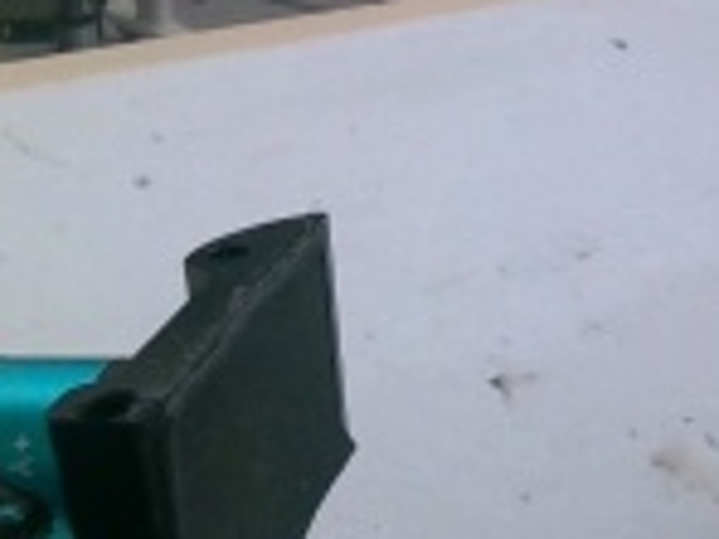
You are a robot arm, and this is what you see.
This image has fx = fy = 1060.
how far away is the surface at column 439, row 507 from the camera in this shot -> Its depth is about 24.9 cm.
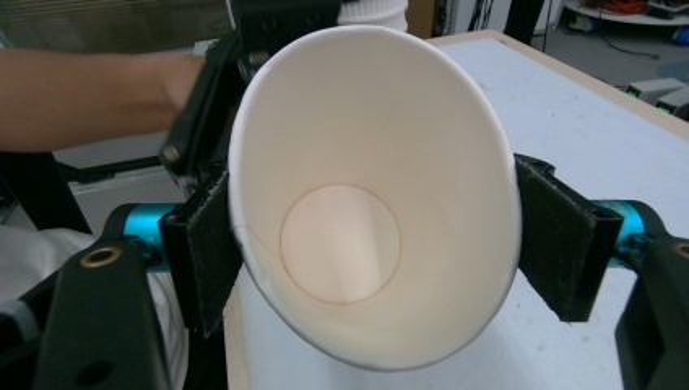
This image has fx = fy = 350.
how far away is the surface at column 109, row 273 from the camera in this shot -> Its depth is about 6.2 cm.
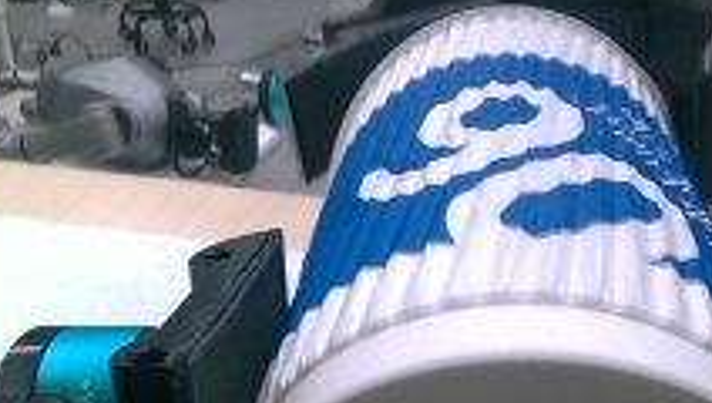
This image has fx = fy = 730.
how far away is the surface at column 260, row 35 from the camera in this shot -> Its depth is about 351.2 cm.
